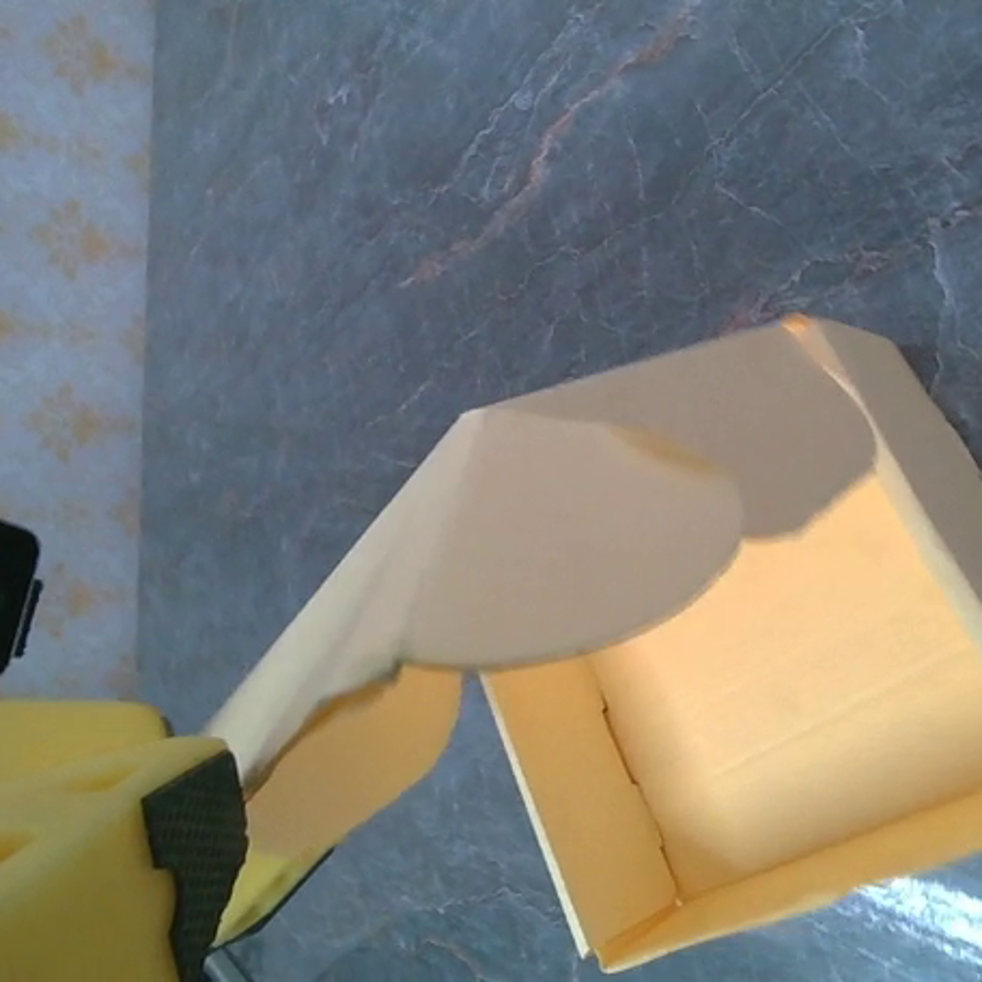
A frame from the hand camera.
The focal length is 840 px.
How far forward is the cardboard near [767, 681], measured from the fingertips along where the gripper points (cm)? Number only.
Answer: 11.4
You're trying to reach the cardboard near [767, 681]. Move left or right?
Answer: right
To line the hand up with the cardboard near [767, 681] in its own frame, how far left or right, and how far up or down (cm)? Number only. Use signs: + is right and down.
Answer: [4.2, 8.5]
